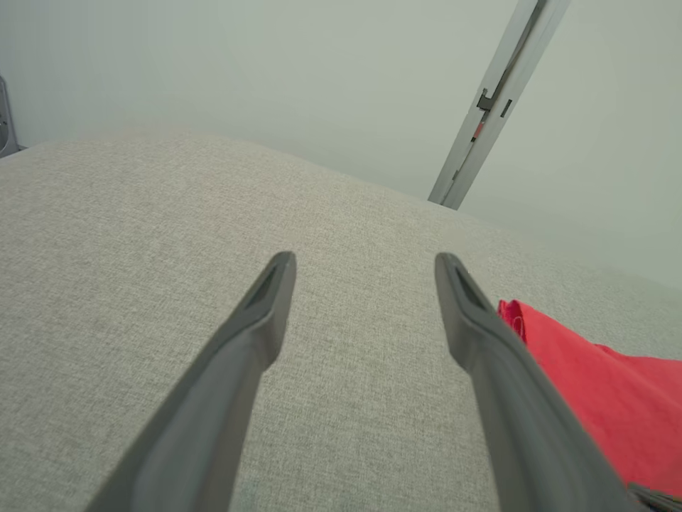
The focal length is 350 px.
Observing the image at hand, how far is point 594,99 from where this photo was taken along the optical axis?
2.034 feet

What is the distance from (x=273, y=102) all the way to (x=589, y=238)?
773mm

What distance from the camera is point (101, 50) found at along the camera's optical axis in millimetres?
676

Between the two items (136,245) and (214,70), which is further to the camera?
(214,70)

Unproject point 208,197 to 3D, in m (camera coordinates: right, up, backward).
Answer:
(-0.121, 0.054, -0.320)

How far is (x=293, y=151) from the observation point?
2.443ft

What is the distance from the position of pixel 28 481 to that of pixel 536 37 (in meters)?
0.81

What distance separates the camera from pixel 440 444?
0.648 feet

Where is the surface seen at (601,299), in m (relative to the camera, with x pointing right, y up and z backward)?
(0.286, -0.047, -0.365)

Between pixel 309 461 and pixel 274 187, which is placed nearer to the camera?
pixel 309 461

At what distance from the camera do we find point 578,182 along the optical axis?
71.1 centimetres

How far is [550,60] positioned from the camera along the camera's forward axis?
1.956ft

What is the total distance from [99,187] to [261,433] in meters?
0.25

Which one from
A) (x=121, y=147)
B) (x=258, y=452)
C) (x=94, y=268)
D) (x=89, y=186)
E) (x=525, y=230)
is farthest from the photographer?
(x=525, y=230)

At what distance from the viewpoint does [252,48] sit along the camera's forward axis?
64.2 cm

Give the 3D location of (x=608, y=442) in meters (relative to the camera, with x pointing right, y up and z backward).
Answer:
(0.154, -0.108, -0.190)

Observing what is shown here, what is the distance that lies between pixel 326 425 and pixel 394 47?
2.107 feet

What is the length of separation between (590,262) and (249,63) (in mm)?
675

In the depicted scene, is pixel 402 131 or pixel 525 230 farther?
pixel 525 230

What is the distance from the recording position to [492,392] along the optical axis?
0.217 feet

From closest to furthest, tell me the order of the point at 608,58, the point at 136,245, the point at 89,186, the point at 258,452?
the point at 258,452 < the point at 136,245 < the point at 89,186 < the point at 608,58

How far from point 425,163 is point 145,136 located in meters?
0.53

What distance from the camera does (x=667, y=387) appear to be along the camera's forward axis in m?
0.23
